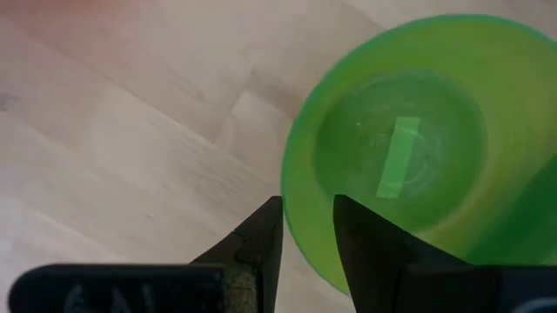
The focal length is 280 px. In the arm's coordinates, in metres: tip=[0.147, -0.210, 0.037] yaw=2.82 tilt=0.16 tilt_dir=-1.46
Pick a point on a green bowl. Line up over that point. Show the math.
Green bowl: at (399, 156)
Where the gripper would land: (305, 180)
Offset right in the picture ≈ 0.047 m
Offset up in the picture ≈ 0.013 m
Picture right, in the arm's axes = (cos(yaw), sin(yaw)) = (cos(2.82), sin(2.82)) = (-0.949, 0.316)
Picture up, in the arm's axes = (-sin(yaw), cos(yaw)) = (-0.316, -0.949)
Move = offset right × picture right + offset up × picture up = 0.047 × (-0.949, 0.316) + 0.013 × (-0.316, -0.949) = (-0.049, 0.003) m
New position = tip + move = (0.147, -0.210) + (-0.049, 0.003) = (0.098, -0.207) m
Distance to move = √((-0.049)² + 0.003²) = 0.049 m
Lined up before the move (within 0.02 m)? 0.049 ≥ 0.02, so no
